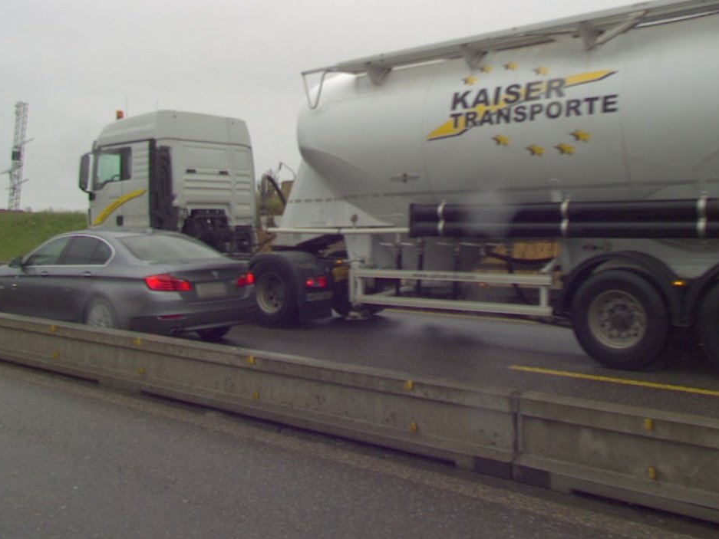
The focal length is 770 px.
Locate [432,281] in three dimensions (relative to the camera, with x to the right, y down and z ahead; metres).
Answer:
(1.01, 0.15, 10.64)

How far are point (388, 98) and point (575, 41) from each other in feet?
8.12

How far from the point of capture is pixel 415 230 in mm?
10380

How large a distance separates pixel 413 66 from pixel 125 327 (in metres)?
4.91

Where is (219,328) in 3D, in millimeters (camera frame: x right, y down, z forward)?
(-1393, 569, 7614)

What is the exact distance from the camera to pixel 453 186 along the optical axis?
30.9 feet

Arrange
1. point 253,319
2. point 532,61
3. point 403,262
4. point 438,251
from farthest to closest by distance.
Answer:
point 403,262, point 438,251, point 532,61, point 253,319

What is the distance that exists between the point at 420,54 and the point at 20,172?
5926cm

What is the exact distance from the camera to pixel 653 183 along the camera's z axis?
7880 millimetres

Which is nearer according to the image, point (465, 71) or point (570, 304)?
point (465, 71)

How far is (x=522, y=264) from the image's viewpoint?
9.22 metres

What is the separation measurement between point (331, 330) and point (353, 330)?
0.38 metres

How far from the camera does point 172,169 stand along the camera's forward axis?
41.5 feet

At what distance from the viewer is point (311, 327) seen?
7.51 m

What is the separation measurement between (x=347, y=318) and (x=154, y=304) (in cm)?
211

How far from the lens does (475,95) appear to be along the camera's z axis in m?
8.97

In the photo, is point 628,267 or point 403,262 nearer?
point 628,267

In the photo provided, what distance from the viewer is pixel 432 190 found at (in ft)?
32.0

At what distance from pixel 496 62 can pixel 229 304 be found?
425 centimetres

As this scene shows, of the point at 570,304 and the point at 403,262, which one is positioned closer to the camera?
the point at 570,304

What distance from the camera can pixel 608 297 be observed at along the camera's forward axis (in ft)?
34.8

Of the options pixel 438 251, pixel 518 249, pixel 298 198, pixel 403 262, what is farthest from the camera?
pixel 298 198

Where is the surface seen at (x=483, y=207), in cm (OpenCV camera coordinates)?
(150, -73, 928)
